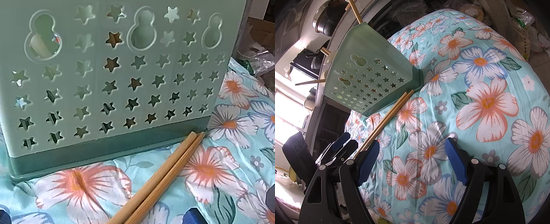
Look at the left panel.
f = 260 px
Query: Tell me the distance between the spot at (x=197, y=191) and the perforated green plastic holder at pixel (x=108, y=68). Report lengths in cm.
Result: It comes to 11.4 centimetres.
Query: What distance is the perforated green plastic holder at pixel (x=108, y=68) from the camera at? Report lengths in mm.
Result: I'd estimate 156 millimetres.
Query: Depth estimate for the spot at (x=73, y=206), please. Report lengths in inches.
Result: 6.3 inches, roughly.
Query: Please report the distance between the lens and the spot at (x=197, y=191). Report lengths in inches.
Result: Roughly 7.5 inches from the viewpoint.
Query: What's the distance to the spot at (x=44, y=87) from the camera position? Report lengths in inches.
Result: Maybe 5.6 inches.
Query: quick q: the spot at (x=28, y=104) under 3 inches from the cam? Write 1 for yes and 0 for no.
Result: 0
